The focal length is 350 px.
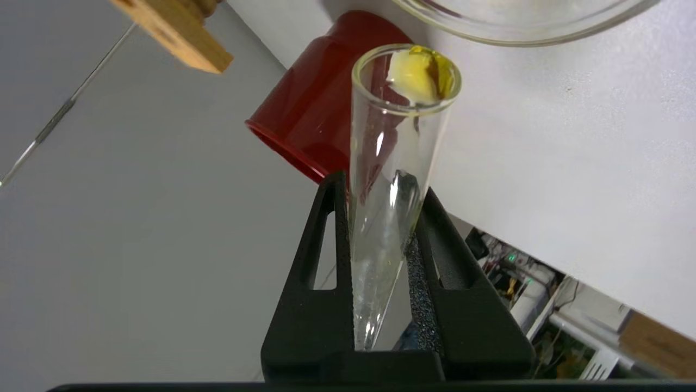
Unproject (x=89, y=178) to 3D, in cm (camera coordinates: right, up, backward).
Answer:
(-23.2, 1.4, -31.6)

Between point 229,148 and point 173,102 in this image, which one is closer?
point 173,102

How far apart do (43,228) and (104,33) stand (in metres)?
0.178

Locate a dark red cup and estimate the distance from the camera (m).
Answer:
[321,109], 0.183 m

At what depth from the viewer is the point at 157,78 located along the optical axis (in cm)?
32.0

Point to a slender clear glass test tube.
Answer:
(389, 185)

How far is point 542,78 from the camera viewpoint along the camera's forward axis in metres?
0.156

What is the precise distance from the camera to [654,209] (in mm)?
185

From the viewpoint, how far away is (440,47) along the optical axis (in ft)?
0.609

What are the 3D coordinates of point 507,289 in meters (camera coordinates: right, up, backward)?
(1.255, -0.741, -2.685)

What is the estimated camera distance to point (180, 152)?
361 mm

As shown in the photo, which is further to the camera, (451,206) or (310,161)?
(451,206)

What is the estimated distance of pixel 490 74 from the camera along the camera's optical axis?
17.8cm

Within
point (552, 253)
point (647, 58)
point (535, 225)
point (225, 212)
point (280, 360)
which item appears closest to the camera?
point (280, 360)

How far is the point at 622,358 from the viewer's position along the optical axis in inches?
90.13

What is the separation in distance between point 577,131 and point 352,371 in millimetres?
169

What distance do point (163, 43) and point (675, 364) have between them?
2.930 metres

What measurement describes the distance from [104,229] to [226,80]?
0.627 ft

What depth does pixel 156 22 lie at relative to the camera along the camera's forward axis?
0.118 metres
